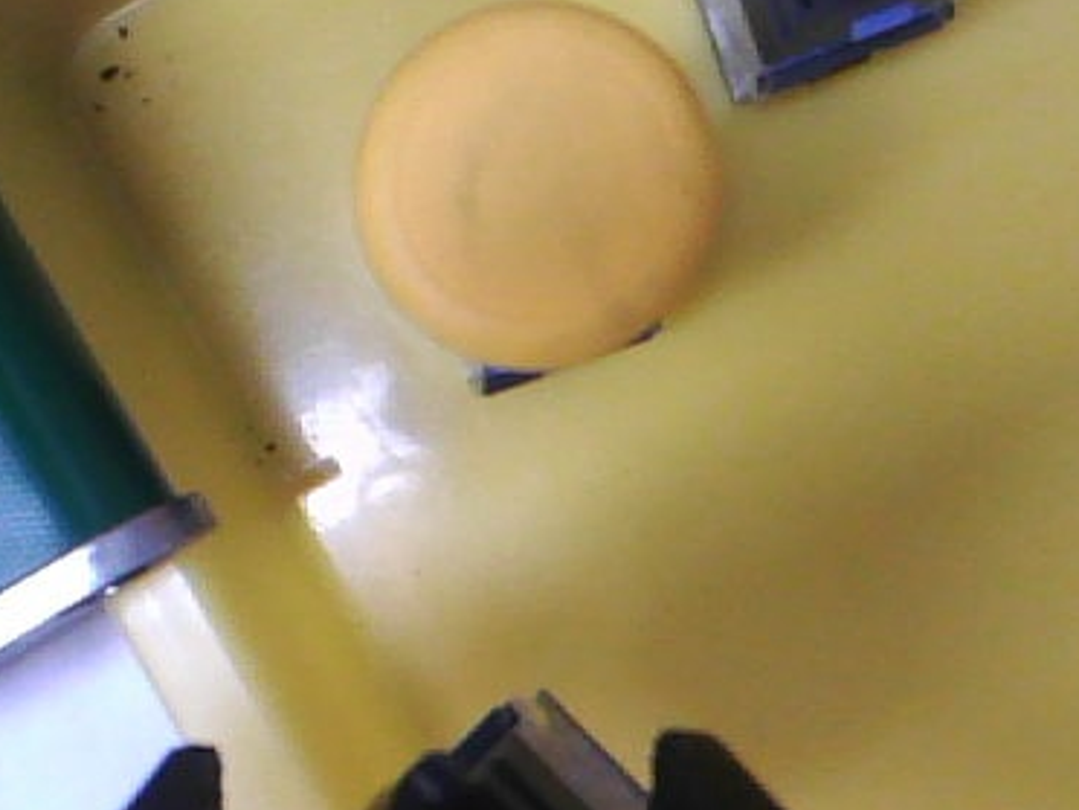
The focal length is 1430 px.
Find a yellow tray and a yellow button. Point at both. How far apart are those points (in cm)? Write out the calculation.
Yellow tray: pixel (976, 509), depth: about 22.1 cm
Yellow button: pixel (538, 184), depth: about 14.8 cm
Offset in the image plane: about 8.1 cm
Depth offset = 22.1 - 14.8 = 7.3 cm
Total distance = sqrt(offset in the image plane^2 + depth offset^2) = sqrt(8.1^2 + 7.3^2) = 10.9 cm
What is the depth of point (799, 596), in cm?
22.3
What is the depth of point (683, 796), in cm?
10.2
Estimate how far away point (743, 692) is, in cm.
22.4
